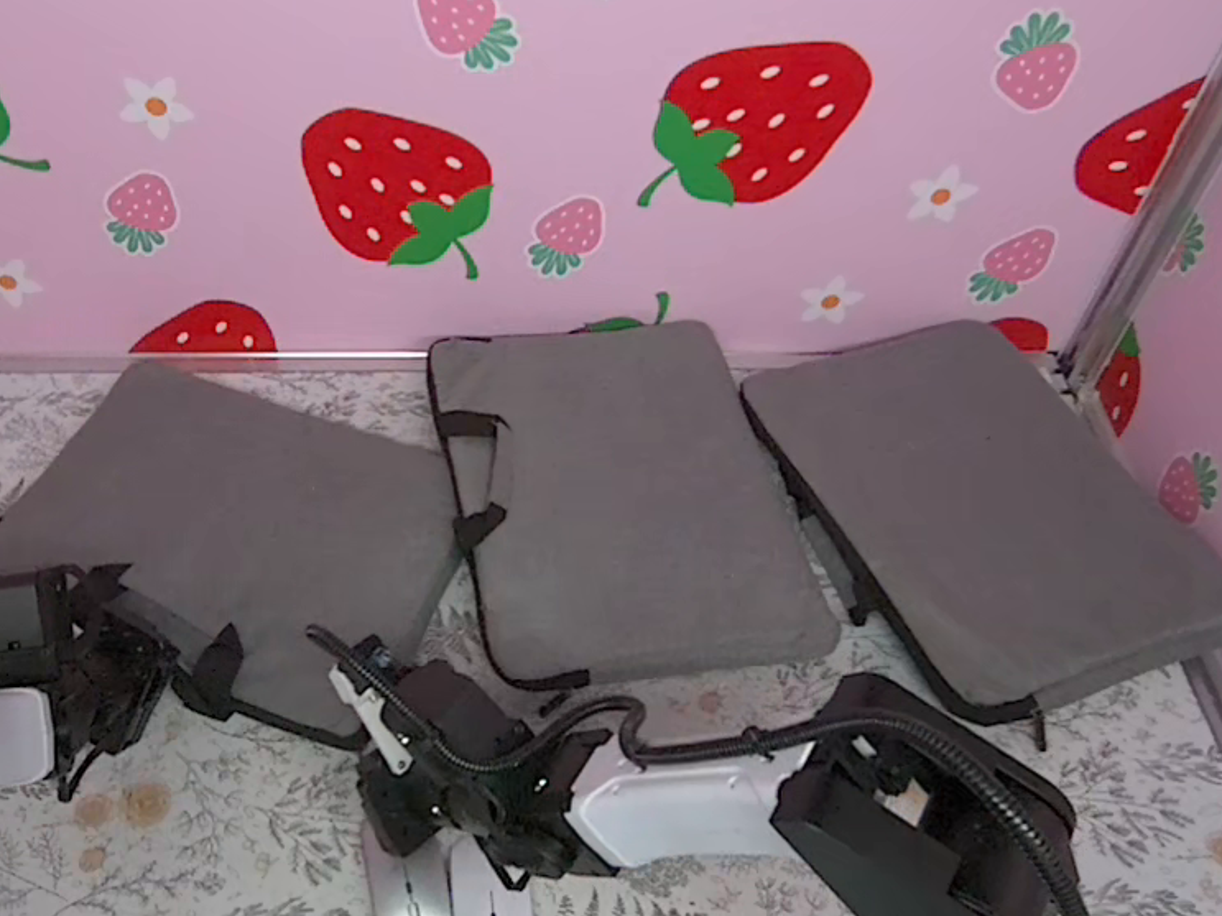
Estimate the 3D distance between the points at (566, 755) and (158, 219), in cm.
67.3
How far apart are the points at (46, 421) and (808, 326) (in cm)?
78.2
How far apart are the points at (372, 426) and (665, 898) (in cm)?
52.7
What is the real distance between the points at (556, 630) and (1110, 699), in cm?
46.4
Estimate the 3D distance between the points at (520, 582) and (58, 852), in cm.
42.0
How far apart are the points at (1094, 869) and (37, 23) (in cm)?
106.0
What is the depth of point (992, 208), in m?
1.14
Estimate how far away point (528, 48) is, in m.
1.01
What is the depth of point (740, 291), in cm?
121.1
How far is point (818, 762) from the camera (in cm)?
56.3
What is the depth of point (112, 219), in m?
1.14
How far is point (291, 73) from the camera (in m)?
1.03
